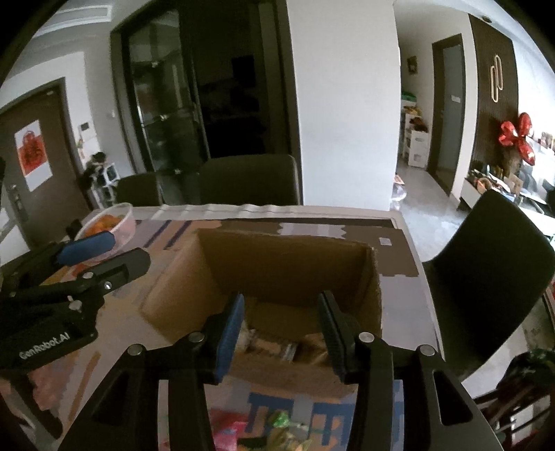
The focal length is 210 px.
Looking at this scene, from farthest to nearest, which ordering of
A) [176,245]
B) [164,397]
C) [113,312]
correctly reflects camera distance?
[176,245]
[113,312]
[164,397]

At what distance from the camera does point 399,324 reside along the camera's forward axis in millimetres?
293

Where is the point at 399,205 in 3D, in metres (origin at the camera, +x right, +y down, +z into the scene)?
(1.115, -0.310, 1.772)

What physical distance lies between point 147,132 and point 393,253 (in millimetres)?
2054

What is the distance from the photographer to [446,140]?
83.41 inches

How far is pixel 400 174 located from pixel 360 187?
1829 millimetres

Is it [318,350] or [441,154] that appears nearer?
[318,350]

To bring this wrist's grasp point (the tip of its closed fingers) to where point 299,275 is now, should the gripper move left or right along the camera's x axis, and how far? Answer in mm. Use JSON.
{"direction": "right", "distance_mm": 24}

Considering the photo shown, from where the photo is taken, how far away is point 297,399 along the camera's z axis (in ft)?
0.75

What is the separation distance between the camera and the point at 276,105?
122.0 cm

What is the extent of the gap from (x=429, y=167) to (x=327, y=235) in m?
3.29

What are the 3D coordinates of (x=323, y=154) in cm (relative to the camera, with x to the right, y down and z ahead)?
(26.5, -51.7, 123.0)

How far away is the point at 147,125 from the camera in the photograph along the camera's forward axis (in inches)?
56.66

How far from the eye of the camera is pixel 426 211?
1841mm

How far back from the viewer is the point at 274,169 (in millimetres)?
702

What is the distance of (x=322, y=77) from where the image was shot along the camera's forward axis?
36.42 inches

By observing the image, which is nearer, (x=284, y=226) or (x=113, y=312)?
(x=113, y=312)

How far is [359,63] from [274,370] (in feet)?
4.38

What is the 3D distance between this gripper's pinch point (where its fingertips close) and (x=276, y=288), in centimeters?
19.2

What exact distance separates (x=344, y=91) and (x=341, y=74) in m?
0.10

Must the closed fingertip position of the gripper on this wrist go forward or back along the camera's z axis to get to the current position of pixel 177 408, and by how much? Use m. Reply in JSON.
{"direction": "back", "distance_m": 0.088}

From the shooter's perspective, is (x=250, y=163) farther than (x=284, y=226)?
Yes

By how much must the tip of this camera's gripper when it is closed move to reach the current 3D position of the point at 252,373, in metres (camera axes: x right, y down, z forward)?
(-0.031, 0.105, 0.064)

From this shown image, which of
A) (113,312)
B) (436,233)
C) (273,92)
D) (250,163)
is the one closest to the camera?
(113,312)

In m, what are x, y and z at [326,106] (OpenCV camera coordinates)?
(0.263, -0.756, 1.036)

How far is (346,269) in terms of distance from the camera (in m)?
0.26

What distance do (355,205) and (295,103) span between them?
2.548ft
